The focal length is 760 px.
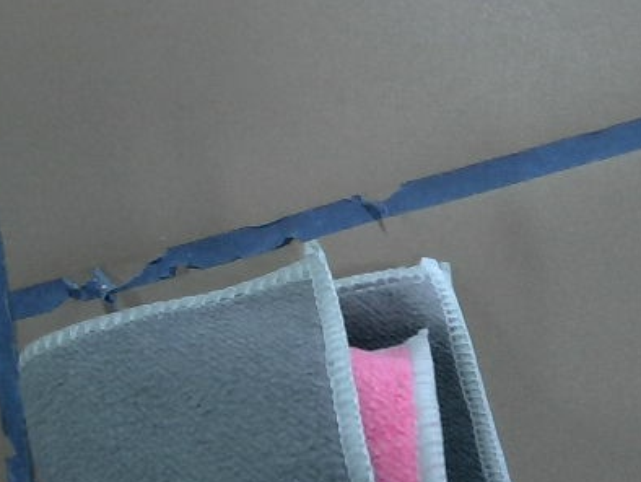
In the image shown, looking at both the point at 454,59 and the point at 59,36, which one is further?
the point at 59,36

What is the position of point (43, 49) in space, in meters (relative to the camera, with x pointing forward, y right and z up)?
(0.274, -0.096, 0.067)

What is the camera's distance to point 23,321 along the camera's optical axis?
254 mm

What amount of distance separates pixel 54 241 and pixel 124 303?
0.033 metres

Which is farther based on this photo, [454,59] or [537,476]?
[454,59]

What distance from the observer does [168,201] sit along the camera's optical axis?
25.5 cm

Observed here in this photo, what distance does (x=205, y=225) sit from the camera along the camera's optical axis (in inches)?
9.89

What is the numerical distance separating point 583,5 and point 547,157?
5.4 centimetres

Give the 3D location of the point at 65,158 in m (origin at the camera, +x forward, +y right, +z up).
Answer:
(0.264, -0.085, 0.028)

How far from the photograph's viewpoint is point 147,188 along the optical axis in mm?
257

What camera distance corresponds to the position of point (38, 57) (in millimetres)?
274

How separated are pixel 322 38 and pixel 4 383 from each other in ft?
0.501

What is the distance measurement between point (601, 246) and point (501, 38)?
0.252ft

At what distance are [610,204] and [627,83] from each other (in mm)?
41

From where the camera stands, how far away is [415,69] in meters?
0.251

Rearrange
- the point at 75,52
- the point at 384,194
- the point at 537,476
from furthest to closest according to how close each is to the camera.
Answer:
the point at 75,52 → the point at 384,194 → the point at 537,476

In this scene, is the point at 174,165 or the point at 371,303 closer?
the point at 371,303

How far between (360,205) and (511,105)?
60 mm

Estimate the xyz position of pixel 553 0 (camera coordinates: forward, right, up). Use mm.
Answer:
(248, 78, 80)

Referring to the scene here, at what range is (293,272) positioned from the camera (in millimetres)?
235

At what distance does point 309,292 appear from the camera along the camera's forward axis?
22.6 centimetres

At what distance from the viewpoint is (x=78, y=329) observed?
241mm

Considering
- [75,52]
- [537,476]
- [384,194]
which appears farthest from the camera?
[75,52]
